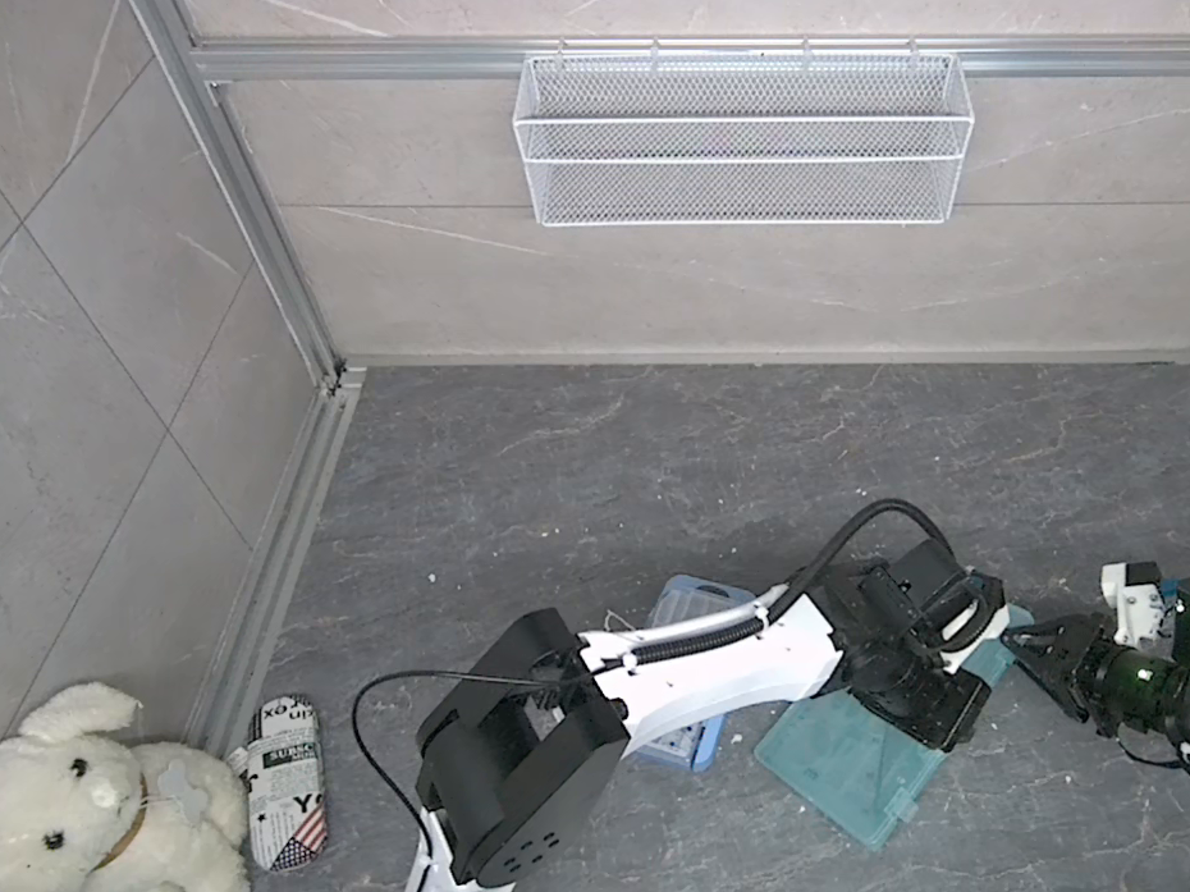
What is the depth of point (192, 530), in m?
0.983
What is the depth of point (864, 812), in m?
0.801
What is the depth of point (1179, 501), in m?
1.091
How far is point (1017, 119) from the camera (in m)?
1.004
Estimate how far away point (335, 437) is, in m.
1.183
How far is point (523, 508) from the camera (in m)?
1.091
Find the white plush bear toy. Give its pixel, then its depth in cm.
(67, 812), 69.2 cm
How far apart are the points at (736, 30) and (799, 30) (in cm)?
6.4
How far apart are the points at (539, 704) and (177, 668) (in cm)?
61.8
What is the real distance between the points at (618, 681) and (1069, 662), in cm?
41.5
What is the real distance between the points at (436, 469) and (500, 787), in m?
0.687
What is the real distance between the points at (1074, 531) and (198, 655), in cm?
97.2
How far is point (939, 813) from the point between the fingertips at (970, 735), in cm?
9.6
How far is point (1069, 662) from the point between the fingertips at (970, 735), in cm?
12.5
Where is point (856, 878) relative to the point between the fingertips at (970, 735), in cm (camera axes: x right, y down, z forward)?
-10.0, 12.9, 0.4
